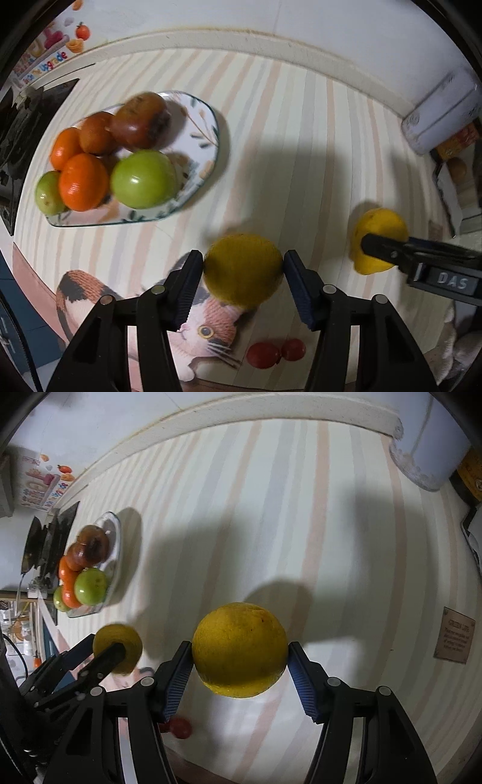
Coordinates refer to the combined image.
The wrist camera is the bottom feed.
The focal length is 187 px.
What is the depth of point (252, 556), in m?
0.157
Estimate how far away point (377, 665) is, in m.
0.116
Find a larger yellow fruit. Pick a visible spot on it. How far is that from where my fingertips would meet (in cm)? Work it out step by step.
Where the fingertips would meet: at (241, 648), depth: about 12.9 cm
Larger yellow fruit: at (240, 651), depth: about 8.4 cm
Ahead = object depth - fingertip depth = 8.4 - 12.9 = -4.5 cm
Right of the fingertips: about -0.1 cm
Down from the fingertips: about -1.1 cm
Distance = sqrt(ahead^2 + right^2 + down^2) = sqrt((-4.5)^2 + (-0.1)^2 + (-1.1)^2) = 4.6 cm
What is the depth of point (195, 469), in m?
0.186
